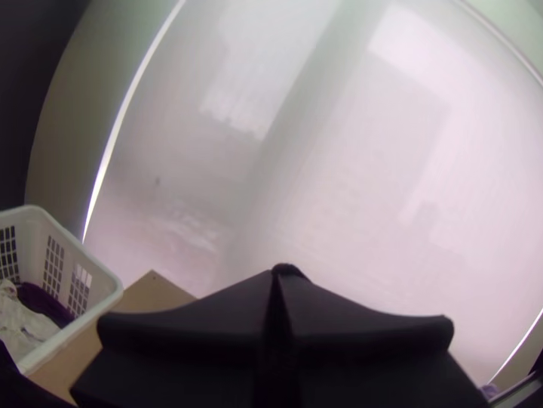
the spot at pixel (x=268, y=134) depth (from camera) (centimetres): 65.7
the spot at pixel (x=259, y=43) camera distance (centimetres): 62.1
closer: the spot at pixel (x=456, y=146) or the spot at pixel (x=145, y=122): spot at pixel (x=456, y=146)
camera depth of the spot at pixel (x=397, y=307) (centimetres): 68.3
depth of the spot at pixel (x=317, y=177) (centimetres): 65.8
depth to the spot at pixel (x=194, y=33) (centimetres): 63.6
